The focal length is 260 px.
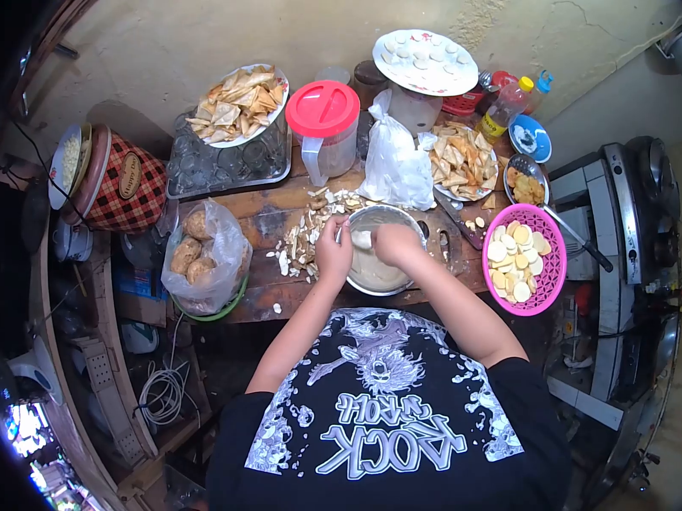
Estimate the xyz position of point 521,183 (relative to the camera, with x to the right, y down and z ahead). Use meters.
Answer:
(0.440, -0.182, 0.520)

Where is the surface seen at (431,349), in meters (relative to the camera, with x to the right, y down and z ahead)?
(0.105, 0.111, 0.283)

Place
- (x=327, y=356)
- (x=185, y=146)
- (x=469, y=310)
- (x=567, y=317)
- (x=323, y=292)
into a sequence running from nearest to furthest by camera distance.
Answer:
(x=327, y=356), (x=469, y=310), (x=323, y=292), (x=185, y=146), (x=567, y=317)

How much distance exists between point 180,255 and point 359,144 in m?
0.501

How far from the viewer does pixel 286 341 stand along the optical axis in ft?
1.320

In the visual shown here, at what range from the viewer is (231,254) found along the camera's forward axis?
0.469 meters

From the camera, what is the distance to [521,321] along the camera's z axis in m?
1.363

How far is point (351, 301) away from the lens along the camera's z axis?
631 millimetres

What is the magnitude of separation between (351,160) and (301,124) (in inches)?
8.42

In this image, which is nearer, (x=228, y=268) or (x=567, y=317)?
(x=228, y=268)

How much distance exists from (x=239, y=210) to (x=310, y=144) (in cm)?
32.2

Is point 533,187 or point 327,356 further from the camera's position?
point 533,187

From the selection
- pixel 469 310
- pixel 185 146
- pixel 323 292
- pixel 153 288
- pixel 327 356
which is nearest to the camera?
pixel 327 356

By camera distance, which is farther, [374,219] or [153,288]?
[153,288]

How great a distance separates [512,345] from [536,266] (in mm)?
389

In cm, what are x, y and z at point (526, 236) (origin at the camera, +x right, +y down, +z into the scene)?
(47.7, -5.1, 55.4)

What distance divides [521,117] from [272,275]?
82.3 centimetres

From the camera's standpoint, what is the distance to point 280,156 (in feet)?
2.074

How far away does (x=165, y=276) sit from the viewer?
18.95 inches

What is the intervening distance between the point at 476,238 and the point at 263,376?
553 mm

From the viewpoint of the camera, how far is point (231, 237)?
487 mm

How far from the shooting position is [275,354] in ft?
1.274

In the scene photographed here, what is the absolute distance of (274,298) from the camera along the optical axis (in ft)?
2.005
